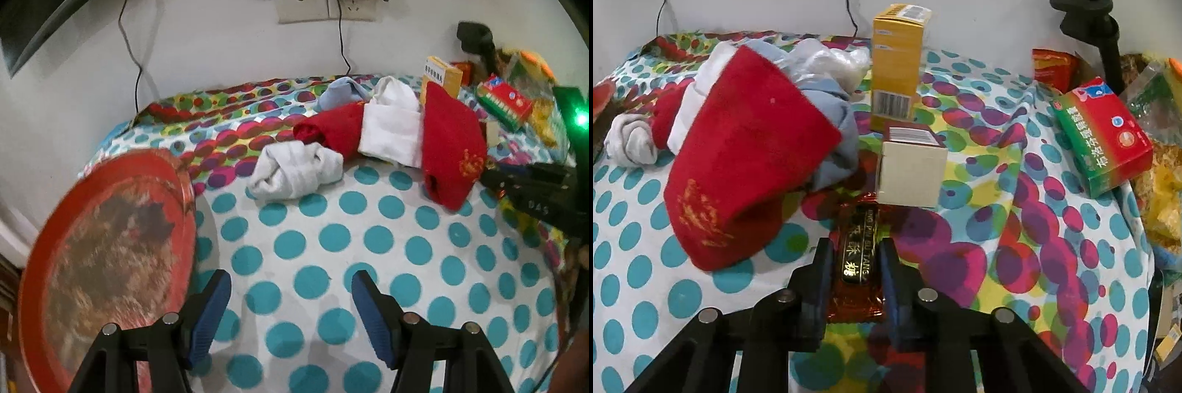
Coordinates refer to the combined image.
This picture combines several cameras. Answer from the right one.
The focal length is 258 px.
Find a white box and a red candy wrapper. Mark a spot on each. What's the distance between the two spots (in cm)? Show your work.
White box: pixel (913, 170), depth: about 10.6 cm
Red candy wrapper: pixel (856, 257), depth: about 11.5 cm
Offset across the image: about 4.6 cm
Depth offset = 11.5 - 10.6 = 0.9 cm
Distance = sqrt(offset across the image^2 + depth offset^2) = sqrt(4.6^2 + 0.9^2) = 4.7 cm
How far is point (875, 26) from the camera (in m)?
0.127
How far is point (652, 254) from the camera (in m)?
0.123
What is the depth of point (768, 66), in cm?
10.7
